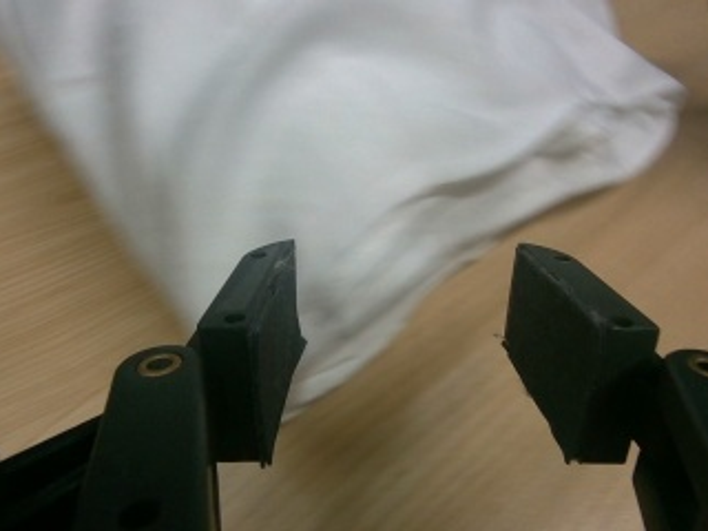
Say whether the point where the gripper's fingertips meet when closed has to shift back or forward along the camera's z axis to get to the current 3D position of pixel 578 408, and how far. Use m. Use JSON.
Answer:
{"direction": "back", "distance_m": 0.036}

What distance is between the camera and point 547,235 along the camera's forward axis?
19.6 cm

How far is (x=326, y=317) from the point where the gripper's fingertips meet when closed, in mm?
29

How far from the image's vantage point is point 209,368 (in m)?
0.074

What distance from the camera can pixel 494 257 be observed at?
0.189 metres

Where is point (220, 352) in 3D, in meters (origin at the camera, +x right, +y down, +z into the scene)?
(-0.020, 0.013, 0.073)

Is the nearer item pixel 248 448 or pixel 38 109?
pixel 248 448

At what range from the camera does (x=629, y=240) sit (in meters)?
0.196

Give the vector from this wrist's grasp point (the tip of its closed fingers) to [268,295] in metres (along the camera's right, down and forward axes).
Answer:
(-0.026, -0.001, -0.030)

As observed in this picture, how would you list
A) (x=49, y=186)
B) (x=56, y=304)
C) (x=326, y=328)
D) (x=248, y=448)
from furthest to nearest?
(x=49, y=186) → (x=56, y=304) → (x=326, y=328) → (x=248, y=448)

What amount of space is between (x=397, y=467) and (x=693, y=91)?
282 mm

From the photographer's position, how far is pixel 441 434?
0.471ft

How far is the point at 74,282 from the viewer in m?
0.170

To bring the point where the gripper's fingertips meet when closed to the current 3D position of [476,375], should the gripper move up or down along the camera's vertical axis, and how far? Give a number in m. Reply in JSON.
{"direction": "down", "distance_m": 0.029}

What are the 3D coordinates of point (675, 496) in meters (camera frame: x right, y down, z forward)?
(0.043, 0.031, 0.063)

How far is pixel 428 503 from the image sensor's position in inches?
5.18

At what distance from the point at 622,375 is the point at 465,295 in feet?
0.343

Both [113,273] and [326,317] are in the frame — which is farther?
[113,273]

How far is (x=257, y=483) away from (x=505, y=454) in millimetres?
72

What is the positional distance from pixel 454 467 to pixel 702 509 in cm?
9.2

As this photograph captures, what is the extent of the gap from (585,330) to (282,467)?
0.097m

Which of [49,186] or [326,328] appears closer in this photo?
[326,328]

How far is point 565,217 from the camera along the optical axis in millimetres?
202

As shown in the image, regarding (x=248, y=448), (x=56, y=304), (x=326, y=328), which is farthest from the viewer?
(x=56, y=304)

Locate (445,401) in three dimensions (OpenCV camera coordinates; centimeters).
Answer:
(2.9, 4.3, 15.0)

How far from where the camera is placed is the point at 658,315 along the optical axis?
17.3 centimetres

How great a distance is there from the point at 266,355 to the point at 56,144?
19.9 cm
